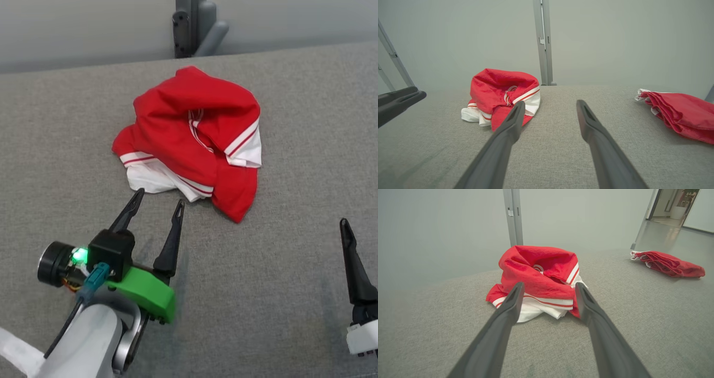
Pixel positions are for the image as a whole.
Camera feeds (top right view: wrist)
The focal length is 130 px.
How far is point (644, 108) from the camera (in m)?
0.311
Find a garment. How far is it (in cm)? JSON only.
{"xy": [501, 92], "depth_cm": 34.1}
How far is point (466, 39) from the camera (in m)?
0.731
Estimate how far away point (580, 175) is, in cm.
18.9
